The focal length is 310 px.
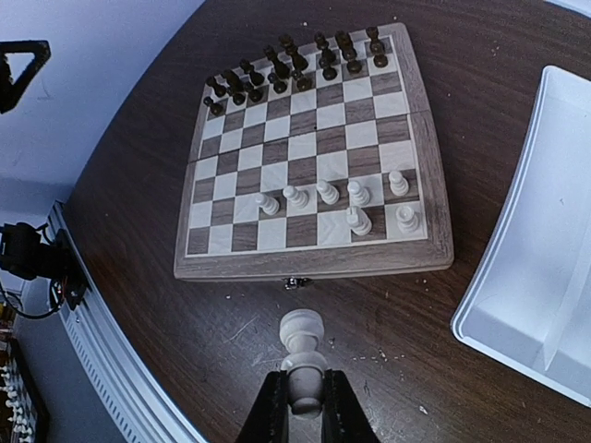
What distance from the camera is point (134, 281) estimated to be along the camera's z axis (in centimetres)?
39.3

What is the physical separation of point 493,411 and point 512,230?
155 mm

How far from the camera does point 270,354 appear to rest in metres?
0.285

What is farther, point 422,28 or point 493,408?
point 422,28

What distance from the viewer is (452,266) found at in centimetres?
24.4

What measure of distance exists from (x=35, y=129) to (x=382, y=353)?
0.743 m

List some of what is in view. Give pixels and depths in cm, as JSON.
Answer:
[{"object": "square wooden chessboard", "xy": [314, 265], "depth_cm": 27.0}, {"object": "cream pawn", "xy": [302, 344], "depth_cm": 10.4}]

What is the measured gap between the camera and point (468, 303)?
19.5 cm

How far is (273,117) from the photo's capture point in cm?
34.0

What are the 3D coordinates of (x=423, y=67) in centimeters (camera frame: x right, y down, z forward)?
(14.1, -17.2, 31.1)

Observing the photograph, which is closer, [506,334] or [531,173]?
[506,334]

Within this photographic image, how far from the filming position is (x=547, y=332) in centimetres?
18.9

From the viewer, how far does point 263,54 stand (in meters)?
0.424

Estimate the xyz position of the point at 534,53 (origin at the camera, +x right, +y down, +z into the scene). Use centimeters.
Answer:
(27.2, -19.1, 25.8)

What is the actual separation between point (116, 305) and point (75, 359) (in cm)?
16.7

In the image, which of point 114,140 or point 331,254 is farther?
point 114,140

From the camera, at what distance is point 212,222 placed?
329mm

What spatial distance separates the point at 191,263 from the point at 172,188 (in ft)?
0.455
